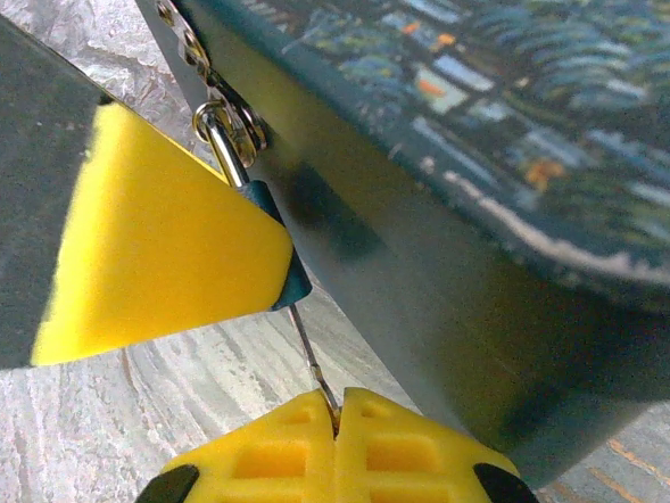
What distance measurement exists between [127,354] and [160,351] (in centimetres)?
1.7

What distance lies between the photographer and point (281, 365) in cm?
14.9

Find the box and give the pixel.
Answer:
[443,201]

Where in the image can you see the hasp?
(232, 117)

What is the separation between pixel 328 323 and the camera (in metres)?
0.149

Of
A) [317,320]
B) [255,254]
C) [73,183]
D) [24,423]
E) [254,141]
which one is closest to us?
[73,183]

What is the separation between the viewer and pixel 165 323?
0.212ft

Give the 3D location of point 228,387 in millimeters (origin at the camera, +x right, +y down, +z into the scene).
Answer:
(-37, 47, 153)

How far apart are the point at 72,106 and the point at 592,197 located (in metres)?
0.060

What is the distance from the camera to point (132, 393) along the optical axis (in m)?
0.168

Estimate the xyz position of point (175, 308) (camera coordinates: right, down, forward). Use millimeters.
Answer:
(-24, 8, 65)

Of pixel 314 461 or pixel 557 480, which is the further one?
pixel 557 480

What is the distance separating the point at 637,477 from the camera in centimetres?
10.2

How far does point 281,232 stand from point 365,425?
0.036 metres

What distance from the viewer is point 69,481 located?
0.161m

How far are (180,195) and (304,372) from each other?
0.315 ft

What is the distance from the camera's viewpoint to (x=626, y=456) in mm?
104

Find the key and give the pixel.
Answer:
(305, 345)

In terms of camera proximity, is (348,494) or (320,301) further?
(320,301)

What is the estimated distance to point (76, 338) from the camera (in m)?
0.056
